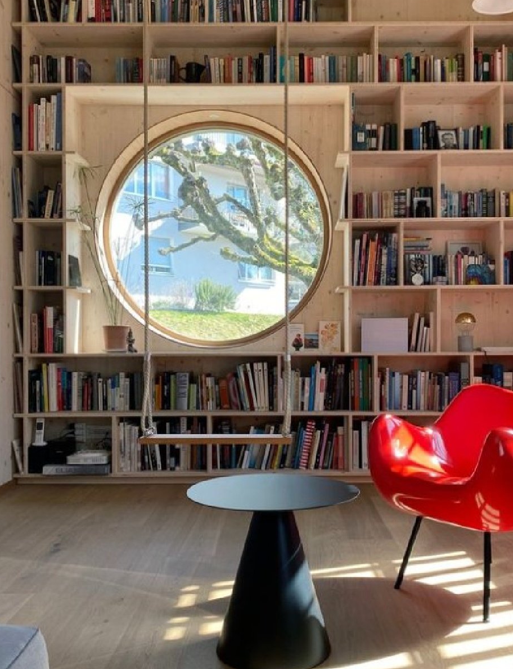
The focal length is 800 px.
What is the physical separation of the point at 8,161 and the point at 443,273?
2901 mm

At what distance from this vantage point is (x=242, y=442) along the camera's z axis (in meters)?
3.00

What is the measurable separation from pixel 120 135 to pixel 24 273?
1230 mm

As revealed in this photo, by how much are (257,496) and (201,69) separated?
3496 mm

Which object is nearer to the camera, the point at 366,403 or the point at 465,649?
the point at 465,649

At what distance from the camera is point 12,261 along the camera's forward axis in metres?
5.17

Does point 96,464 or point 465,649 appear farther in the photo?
point 96,464

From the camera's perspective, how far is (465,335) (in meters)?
5.20

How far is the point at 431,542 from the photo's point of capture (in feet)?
12.4

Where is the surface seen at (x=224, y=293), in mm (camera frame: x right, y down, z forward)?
(-229, -299, 5793)

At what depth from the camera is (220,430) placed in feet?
17.7

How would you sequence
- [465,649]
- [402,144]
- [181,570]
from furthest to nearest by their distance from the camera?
[402,144]
[181,570]
[465,649]

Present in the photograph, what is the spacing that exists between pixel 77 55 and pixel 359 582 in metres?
4.04

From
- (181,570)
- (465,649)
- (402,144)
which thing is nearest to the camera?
(465,649)

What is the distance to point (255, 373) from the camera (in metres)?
5.28

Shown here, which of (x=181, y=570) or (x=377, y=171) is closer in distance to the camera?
(x=181, y=570)

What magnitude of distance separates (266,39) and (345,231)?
4.60 ft

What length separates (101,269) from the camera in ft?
18.5

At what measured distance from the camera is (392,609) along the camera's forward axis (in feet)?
9.39

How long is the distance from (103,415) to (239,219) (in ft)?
5.69

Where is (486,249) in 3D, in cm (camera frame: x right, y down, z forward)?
(155, -57, 536)

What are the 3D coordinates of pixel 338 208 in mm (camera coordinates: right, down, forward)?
(577, -880, 5584)

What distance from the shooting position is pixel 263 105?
562 cm
